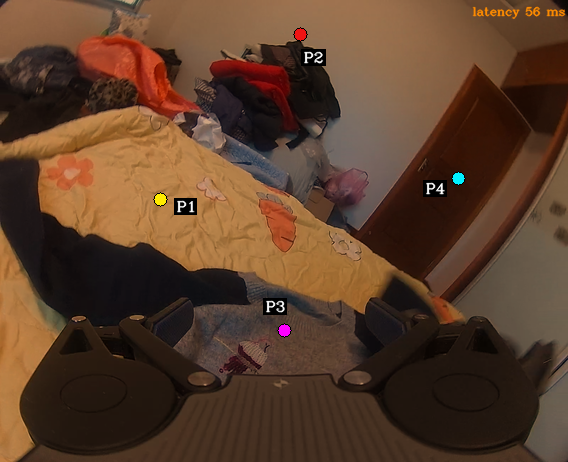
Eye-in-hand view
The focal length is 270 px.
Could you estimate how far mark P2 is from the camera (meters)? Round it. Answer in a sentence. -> Its depth is about 1.8 m.
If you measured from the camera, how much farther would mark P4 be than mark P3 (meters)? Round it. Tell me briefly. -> About 1.7 m further away.
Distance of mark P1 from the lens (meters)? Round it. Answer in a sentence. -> The depth is 0.4 m.
